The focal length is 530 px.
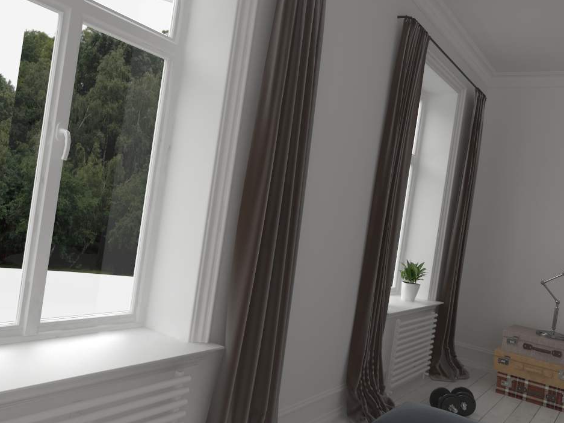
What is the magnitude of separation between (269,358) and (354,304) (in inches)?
48.1

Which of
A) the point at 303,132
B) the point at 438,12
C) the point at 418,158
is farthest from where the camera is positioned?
the point at 418,158

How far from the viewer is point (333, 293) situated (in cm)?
330

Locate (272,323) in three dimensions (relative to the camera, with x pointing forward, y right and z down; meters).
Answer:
(2.47, -0.04, 0.52)

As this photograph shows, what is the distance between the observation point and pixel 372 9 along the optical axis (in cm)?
327

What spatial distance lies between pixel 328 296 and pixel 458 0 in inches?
94.9

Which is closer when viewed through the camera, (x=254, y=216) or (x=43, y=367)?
(x=43, y=367)

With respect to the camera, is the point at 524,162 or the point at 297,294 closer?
the point at 297,294

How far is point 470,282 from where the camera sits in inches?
218

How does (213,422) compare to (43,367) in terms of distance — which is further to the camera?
(213,422)

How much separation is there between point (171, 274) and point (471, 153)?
140 inches

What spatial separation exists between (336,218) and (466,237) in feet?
8.06

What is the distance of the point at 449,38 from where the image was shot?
440 cm

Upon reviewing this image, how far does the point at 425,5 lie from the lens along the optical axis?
390 centimetres

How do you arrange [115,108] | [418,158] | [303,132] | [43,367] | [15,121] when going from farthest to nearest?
1. [418,158]
2. [303,132]
3. [115,108]
4. [15,121]
5. [43,367]

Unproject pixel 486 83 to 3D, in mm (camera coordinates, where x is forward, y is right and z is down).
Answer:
(5464, 2090, -1313)

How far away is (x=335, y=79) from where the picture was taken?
3.01 meters

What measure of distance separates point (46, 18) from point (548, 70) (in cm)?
475

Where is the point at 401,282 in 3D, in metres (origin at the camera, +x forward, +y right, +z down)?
(5.08, 1.14, 0.68)

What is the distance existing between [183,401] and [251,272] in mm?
587

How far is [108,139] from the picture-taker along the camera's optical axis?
224cm

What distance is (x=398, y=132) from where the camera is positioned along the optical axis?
144 inches

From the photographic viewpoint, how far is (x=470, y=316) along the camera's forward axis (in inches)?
217
